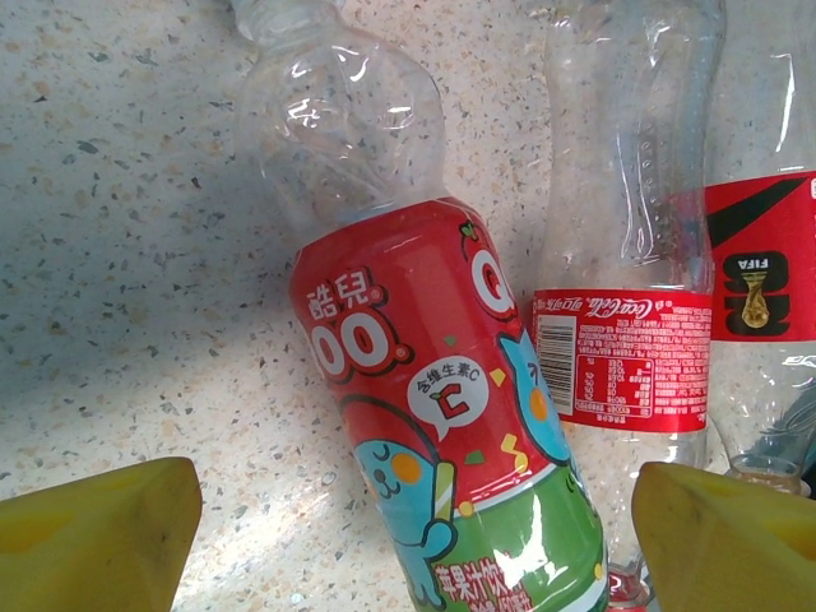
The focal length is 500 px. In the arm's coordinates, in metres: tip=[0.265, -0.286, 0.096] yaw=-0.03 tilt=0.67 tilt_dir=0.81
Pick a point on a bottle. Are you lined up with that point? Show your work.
Bottle: pixel (406, 311)
Where the gripper would land if lowered straight down: (336, 433)
Gap right in the picture ≈ 0.010 m
Gap up in the picture ≈ 0.033 m
Picture right, in the arm's axes = (cos(yaw), sin(yaw)) = (cos(-0.03), sin(-0.03)) = (1.000, -0.030)
Picture up, in the arm's axes = (-sin(yaw), cos(yaw)) = (0.030, 1.000)
Move = gap right × picture right + gap up × picture up = 0.010 × (1.000, -0.030) + 0.033 × (0.030, 1.000) = (0.011, 0.033) m
Target = tip + move = (0.265, -0.286) + (0.011, 0.033) = (0.276, -0.253) m
Length of the move = √(0.011² + 0.033²) = 0.035 m
Lined up (within 0.02 m)? 0.035 ≥ 0.02, so no
